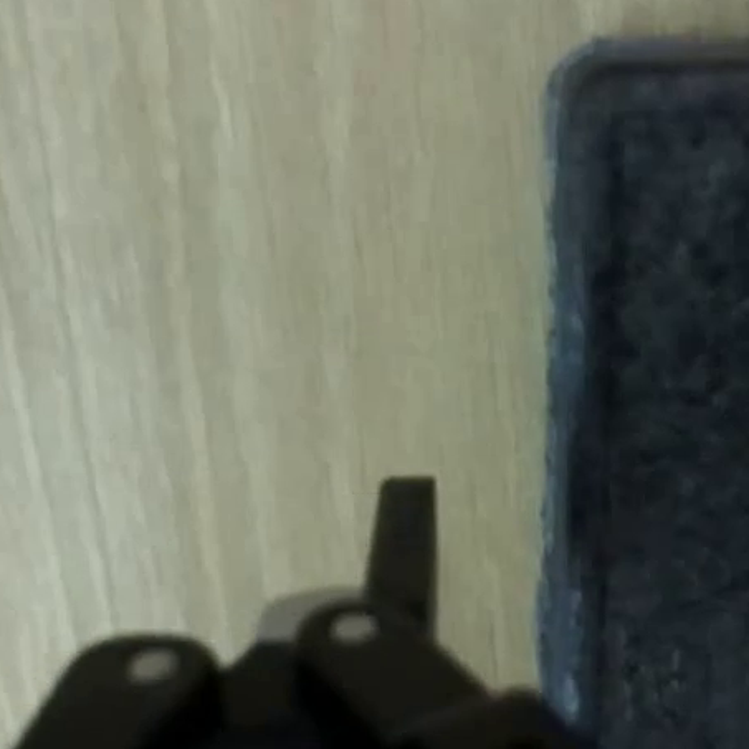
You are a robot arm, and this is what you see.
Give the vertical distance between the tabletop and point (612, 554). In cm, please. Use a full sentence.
Relative to the tabletop, the height of point (612, 554) is 3.0 cm.
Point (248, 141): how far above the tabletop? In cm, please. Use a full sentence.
Point (248, 141) is 0.0 cm above the tabletop.
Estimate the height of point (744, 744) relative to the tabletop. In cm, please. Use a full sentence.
Measured up from the tabletop, point (744, 744) is at 3.1 cm.
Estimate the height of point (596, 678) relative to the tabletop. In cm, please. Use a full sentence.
Measured up from the tabletop, point (596, 678) is at 3.0 cm.
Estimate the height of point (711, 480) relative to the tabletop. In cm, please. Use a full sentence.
Measured up from the tabletop, point (711, 480) is at 3.0 cm.
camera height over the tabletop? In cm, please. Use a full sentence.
The camera is 17.5 cm above the tabletop.
